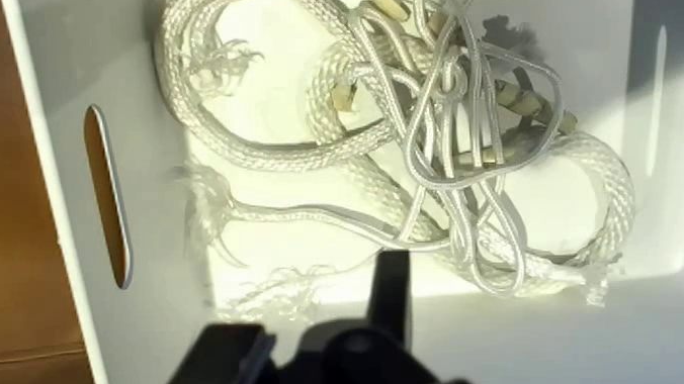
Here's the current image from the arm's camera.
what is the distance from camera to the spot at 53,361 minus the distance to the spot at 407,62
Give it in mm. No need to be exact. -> 74 millimetres
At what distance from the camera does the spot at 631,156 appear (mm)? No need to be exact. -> 495 millimetres
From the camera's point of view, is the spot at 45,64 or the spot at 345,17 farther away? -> The spot at 345,17
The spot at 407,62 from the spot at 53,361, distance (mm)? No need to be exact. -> 317 millimetres
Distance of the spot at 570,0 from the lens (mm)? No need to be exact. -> 462 millimetres
